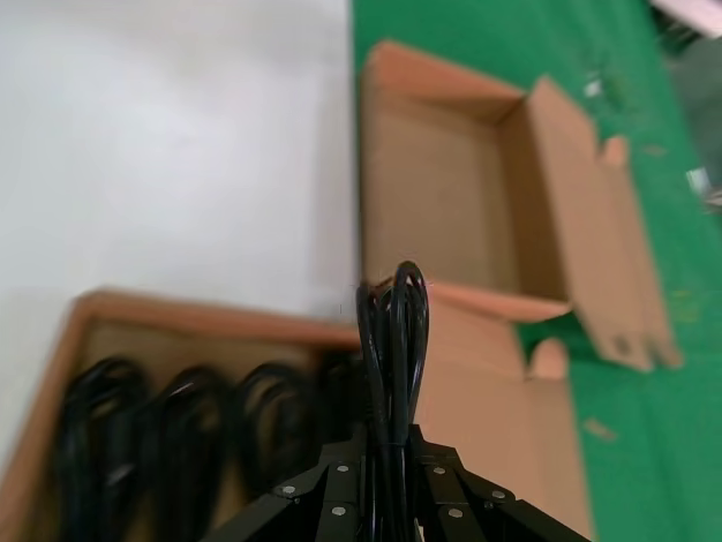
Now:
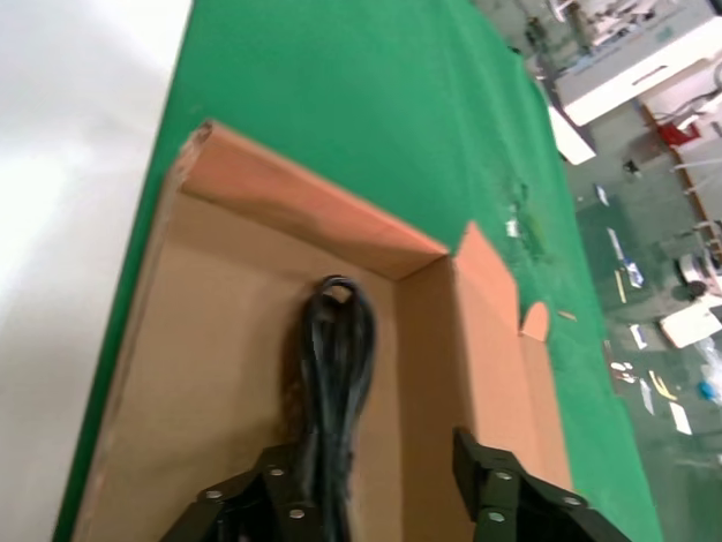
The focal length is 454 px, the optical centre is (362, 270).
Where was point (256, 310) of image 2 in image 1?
[417, 139]
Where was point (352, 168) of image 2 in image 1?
[458, 61]
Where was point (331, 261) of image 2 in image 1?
[453, 115]
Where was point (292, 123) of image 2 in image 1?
[416, 40]
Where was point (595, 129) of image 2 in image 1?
out of view
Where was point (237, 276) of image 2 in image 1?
[404, 123]
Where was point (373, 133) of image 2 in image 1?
[469, 36]
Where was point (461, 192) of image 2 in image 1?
[543, 66]
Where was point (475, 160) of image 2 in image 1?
[555, 42]
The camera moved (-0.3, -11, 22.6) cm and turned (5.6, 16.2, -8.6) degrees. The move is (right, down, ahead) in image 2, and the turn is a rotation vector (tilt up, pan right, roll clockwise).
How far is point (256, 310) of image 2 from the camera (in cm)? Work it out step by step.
Same point in image 1: (417, 139)
Lens distortion: small
Without the rotation = (417, 139) rotated by (-5.6, -16.2, 8.6) degrees = (304, 186)
Parallax in y = 186 - 310 = -124 px
Pixels from centre = 186 - 270 = -84 px
Depth = (focal length * move down - pixels from centre * move ahead) / parallax = (454 * (-11) - (-84) * 22.6) / (-124) = (-4994 - (-1898.4)) / (-124) = -3095.6 / (-124) = 25.0 cm
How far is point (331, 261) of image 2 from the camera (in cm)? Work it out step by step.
Same point in image 1: (453, 115)
Lens distortion: small
Without the rotation = (453, 115) rotated by (-5.6, -16.2, 8.6) degrees = (341, 171)
Parallax in y = 171 - 261 = -90 px
Pixels from centre = 171 - 270 = -99 px
Depth = (focal length * move down - pixels from centre * move ahead) / parallax = (454 * (-11) - (-99) * 22.6) / (-90) = (-4994 - (-2237.4)) / (-90) = -2756.6 / (-90) = 30.6 cm
